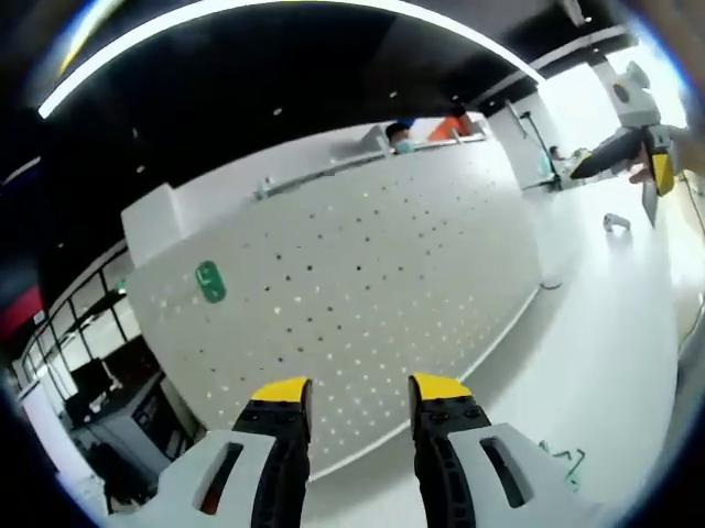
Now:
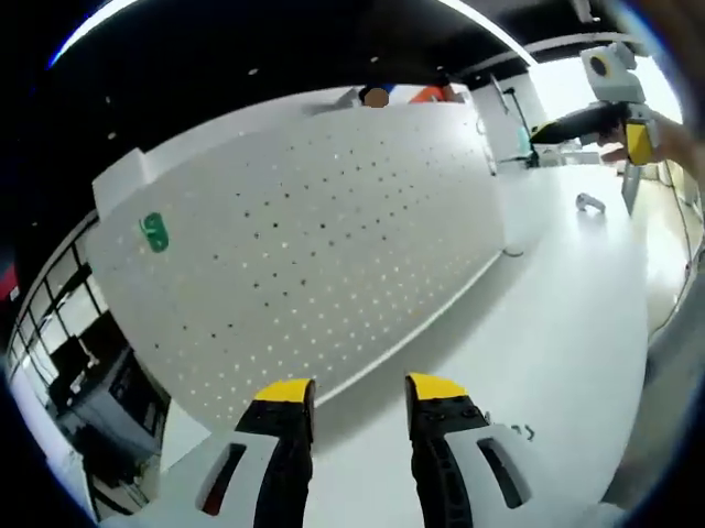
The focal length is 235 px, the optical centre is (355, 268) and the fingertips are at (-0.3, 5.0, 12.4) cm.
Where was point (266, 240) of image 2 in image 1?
[299, 284]
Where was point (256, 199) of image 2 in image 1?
[289, 242]
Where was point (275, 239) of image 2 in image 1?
[310, 282]
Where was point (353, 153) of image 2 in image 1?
[384, 191]
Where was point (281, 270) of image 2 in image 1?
[316, 314]
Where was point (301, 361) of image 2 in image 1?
[335, 407]
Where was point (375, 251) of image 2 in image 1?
[411, 292]
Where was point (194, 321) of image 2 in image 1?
[223, 364]
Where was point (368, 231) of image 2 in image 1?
[404, 272]
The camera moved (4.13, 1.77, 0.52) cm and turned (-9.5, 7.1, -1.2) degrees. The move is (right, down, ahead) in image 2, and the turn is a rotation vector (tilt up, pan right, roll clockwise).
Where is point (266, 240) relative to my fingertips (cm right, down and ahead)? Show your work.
Match in image 1: (299, 284)
Lens distortion: too large to triangulate
Estimated depth ≈ 24.7 cm
Right of the camera ≈ -10.0 cm
Down from the camera ≈ -3.1 cm
Offset = (right, down, depth) − fingertips = (-10.0, -3.1, 24.7) − (-0.3, 5.0, 12.4) = (-9.7, -8.1, 12.3) cm
Is that point where the fingertips would close? no
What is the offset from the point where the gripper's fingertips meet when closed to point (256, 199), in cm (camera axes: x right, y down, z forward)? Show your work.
Match in image 1: (289, 242)
Lens distortion: too large to triangulate
Estimated depth ≈ 23.5 cm
Right of the camera ≈ -11.0 cm
Down from the camera ≈ -7.6 cm
Offset = (right, down, depth) − fingertips = (-11.0, -7.6, 23.5) − (-0.3, 5.0, 12.4) = (-10.7, -12.6, 11.1) cm
Is that point where the fingertips would close? no
